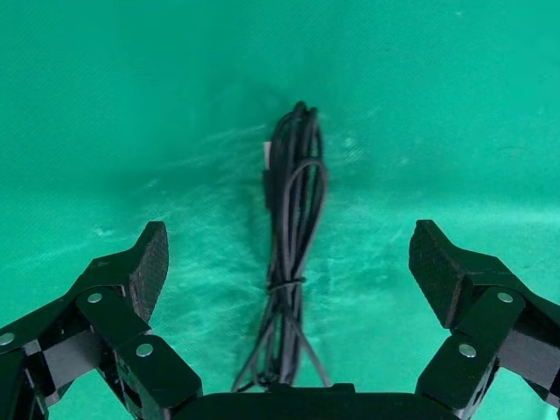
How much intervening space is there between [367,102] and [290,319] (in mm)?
101

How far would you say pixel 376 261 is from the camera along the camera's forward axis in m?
0.18

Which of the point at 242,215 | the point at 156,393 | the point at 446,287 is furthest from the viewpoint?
the point at 242,215

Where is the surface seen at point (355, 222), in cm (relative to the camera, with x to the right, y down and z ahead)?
(3.4, 0.6, 17.6)

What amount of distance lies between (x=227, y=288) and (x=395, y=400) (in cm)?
11.5

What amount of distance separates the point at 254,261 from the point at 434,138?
0.319 feet

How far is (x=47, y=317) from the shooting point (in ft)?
0.30

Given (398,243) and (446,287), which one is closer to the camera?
(446,287)

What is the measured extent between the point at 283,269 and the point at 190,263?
0.04m

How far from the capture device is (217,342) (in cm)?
17.9

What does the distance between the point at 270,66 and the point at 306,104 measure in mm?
21

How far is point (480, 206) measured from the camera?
0.18 m

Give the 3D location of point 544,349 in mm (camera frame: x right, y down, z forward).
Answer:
(64, 34, 94)

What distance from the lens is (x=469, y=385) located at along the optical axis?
0.07m

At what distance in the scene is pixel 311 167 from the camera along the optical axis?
0.528ft

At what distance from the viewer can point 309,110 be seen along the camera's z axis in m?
0.16

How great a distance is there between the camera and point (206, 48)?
147mm

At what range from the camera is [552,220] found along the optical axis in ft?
0.64

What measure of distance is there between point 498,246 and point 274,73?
0.14 m

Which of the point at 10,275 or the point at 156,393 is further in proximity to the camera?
the point at 10,275

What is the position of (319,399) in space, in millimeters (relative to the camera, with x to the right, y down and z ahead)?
(7, 33, 67)

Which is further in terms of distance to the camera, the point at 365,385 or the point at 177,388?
the point at 365,385

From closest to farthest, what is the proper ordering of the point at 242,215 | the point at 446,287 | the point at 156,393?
the point at 156,393 < the point at 446,287 < the point at 242,215
